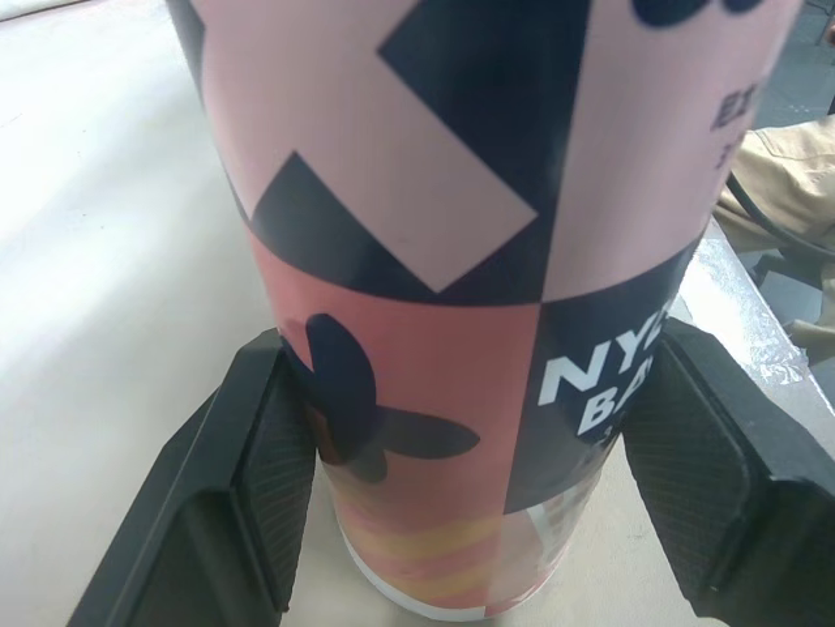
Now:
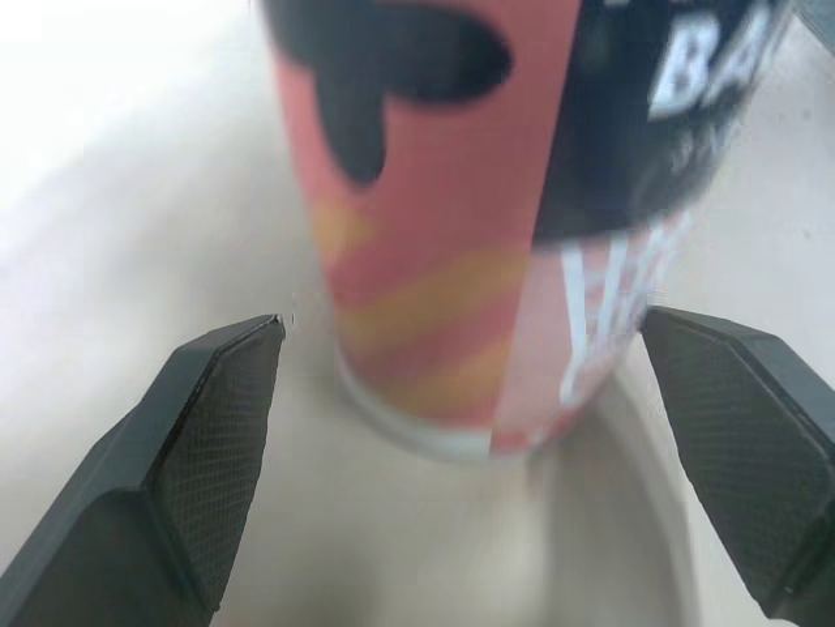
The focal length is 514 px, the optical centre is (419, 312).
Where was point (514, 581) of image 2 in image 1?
out of view
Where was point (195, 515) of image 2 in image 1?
on the gripper
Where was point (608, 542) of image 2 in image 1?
out of view
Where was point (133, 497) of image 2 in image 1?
on the gripper
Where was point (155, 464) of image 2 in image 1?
on the gripper
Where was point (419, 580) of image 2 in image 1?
out of view
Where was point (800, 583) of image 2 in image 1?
on the gripper
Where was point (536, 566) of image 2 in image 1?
out of view
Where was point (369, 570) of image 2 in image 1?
out of view
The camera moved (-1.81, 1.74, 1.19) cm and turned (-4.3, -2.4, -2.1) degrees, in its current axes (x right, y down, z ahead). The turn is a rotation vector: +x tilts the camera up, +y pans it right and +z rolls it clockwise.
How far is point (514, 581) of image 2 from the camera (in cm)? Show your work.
In image 1: out of view, so can't triangulate
Estimated depth: about 9.9 cm
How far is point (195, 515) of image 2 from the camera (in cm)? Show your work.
In image 1: it moves with the camera, so can't triangulate
Estimated depth: about 6.3 cm
